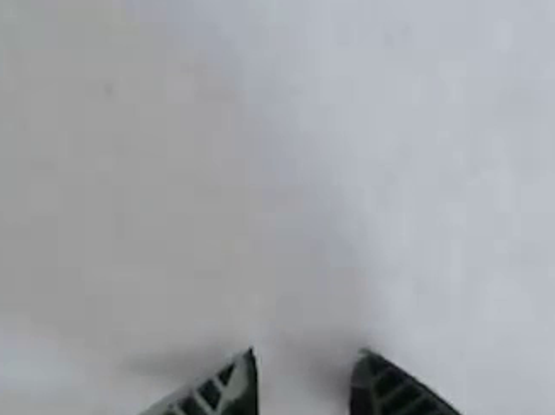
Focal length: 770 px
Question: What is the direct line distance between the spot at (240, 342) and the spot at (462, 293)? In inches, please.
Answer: 1.4

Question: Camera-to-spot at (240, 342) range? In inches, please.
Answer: 4.9

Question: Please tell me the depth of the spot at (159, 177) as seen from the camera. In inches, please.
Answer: 4.6

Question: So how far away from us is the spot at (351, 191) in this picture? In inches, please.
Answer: 4.6

